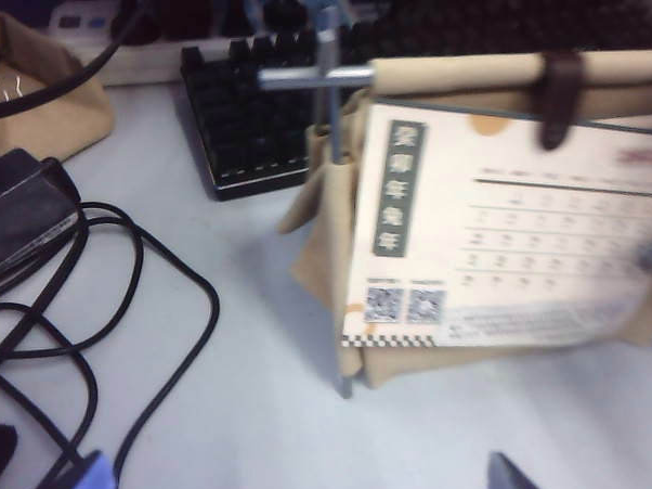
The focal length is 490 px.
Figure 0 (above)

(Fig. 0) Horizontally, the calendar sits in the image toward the right.
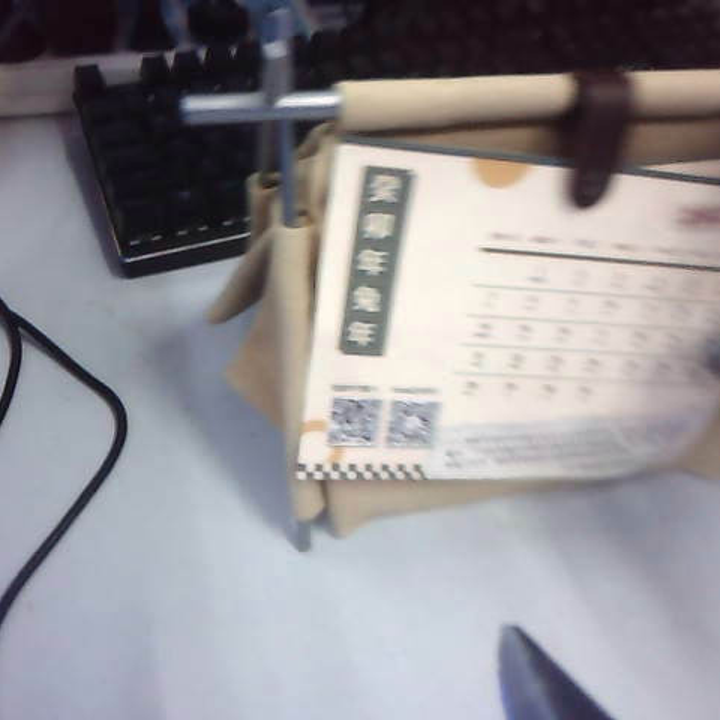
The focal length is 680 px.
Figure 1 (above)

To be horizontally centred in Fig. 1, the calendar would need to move left.
